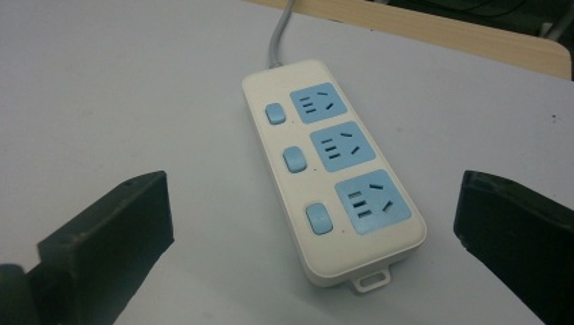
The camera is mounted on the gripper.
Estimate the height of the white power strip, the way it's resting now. 3.1 cm
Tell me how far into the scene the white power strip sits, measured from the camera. 16.6 cm
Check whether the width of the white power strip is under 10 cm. yep
